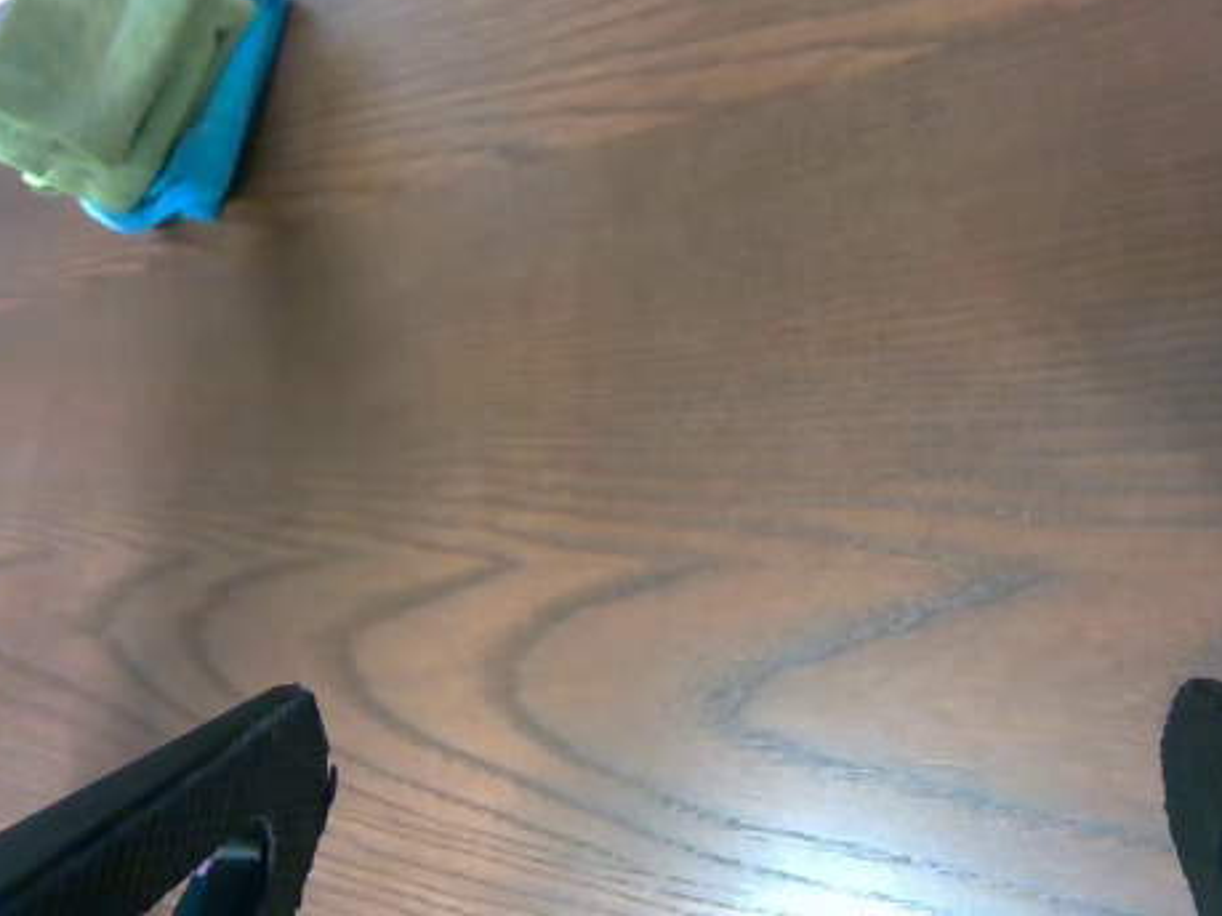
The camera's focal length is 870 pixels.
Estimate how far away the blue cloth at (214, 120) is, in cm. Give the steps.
Real size ≈ 15.8 cm
Edges: (133, 233), (283, 27)
Size in pixels = √((283 - 133)² + (233 - 27)²) = 255 px
Depth = focal length × real size / size in pixels = 870 × 15.8 / 255 = 53.9 cm
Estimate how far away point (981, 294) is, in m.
0.27
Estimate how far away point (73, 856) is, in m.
0.06
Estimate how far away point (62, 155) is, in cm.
48.0
